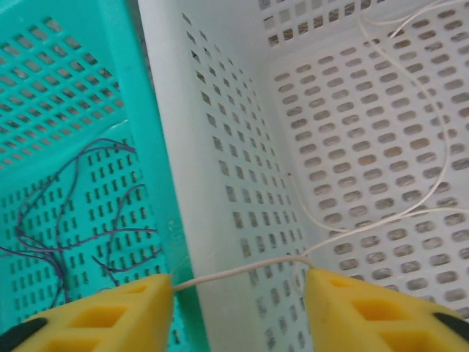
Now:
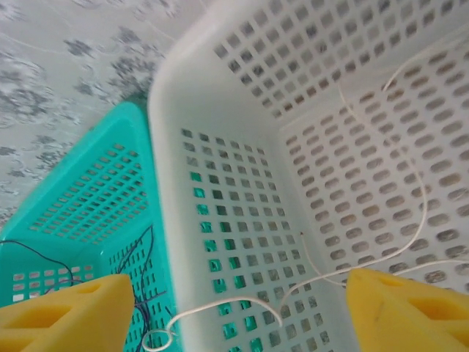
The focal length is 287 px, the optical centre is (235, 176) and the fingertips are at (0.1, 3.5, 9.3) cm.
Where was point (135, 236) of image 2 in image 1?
[48, 171]
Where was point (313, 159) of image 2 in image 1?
[307, 100]
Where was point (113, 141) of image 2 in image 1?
[48, 14]
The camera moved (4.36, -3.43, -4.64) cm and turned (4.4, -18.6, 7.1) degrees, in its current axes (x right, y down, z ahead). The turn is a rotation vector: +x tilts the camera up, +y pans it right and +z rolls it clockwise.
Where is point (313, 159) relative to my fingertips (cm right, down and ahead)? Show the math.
Same point in image 1: (307, 100)
Lens distortion: small
Corrected for the turn = (307, 100) rotated by (-4.4, 18.6, -7.1) degrees = (405, 99)
Shift in x = 405 − 313 = 92 px
Pixels from centre = 405 − 235 = 170 px
Depth = (focal length × move right − pixels from centre × move ahead) ÷ shift = (287 × 4.36 − 170 × (-4.64)) ÷ 92 = (1251.32 − (-788.8)) ÷ 92 = 2040.12 ÷ 92 = 22.2 cm
Right of the camera = (x − centre x) × depth ÷ focal length = (313 − 235) × 22.2 ÷ 287 = 6.0 cm
Down from the camera = (y − centre y) × depth ÷ focal length = (159 − 176) × 22.2 ÷ 287 = -1.3 cm
Offset = (right, down, depth) − fingertips = (6.0, -1.3, 22.2) − (0.1, 3.5, 9.3) = (5.9, -4.8, 12.9) cm
Between the fingers? no
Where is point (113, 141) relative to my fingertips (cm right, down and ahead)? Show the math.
Same point in image 1: (48, 14)
Lens distortion: small
Corrected for the turn = (48, 14) rotated by (-4.4, 18.6, -7.1) degrees = (151, 77)
Shift in y = 77 − 141 = -64 px
Pixels from centre = 77 − 176 = -99 px
Depth = (focal length × move down − pixels from centre × move ahead) ÷ shift = (287 × (-3.43) − (-99) × (-4.64)) ÷ (-64) = (-984.41 − 459.36) ÷ (-64) = -1443.77 ÷ (-64) = 22.6 cm
Right of the camera = (x − centre x) × depth ÷ focal length = (113 − 235) × 22.6 ÷ 287 = -9.6 cm
Down from the camera = (y − centre y) × depth ÷ focal length = (141 − 176) × 22.6 ÷ 287 = -2.8 cm
Offset = (right, down, depth) − fingertips = (-9.6, -2.8, 22.6) − (0.1, 3.5, 9.3) = (-9.7, -6.3, 13.3) cm
Between the fingers? no
